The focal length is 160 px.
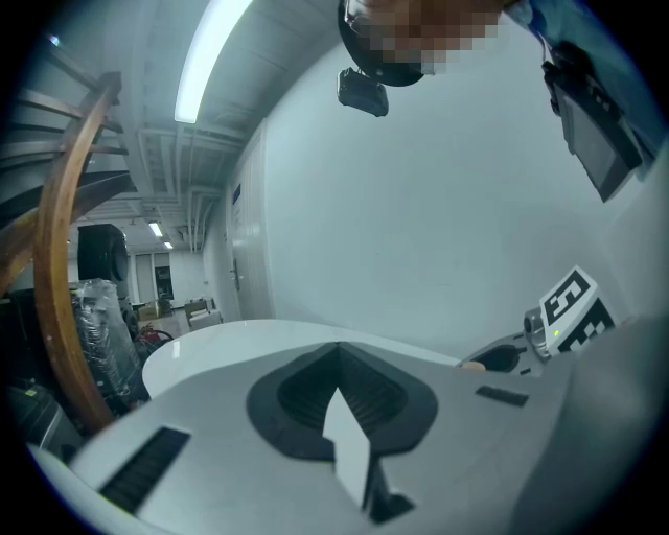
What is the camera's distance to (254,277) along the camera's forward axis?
1023 millimetres

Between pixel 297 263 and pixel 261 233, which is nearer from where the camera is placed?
pixel 297 263

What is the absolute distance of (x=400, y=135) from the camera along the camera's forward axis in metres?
0.307

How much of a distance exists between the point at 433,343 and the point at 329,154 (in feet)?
2.121

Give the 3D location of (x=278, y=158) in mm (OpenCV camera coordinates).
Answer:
(-264, -512, 632)

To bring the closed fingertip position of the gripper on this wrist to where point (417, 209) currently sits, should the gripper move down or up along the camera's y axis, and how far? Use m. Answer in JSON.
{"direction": "up", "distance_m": 0.188}

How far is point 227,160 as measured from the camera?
1157 millimetres

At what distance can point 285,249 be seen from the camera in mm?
701

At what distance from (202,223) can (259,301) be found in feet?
8.263

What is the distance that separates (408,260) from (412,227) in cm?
8.3

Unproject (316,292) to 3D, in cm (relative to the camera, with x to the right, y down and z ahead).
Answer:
(-7.4, 10.0, 62.1)

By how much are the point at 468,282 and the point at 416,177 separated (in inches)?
10.53

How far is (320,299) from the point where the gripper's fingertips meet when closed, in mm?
512

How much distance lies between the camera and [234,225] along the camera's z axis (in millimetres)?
1170

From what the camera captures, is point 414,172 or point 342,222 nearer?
point 414,172

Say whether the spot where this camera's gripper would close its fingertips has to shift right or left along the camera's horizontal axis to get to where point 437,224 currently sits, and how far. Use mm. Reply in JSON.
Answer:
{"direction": "right", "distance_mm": 221}

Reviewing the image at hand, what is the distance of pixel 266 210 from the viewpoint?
76.5cm

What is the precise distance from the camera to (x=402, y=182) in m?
0.338

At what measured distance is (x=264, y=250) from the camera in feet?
2.732

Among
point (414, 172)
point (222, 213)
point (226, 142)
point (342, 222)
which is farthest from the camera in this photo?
point (222, 213)

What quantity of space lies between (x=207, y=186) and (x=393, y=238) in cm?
225.5

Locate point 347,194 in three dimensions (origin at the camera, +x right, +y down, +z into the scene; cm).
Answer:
(3.8, -21.6, 44.6)

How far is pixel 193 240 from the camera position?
2.515m

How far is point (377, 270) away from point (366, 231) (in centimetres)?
11.3

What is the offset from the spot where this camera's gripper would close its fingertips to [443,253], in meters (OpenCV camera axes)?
(0.237, -0.084, 0.203)

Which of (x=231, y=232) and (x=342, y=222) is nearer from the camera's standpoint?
(x=342, y=222)

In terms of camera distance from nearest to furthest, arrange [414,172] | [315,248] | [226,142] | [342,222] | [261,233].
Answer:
[414,172] < [342,222] < [315,248] < [261,233] < [226,142]
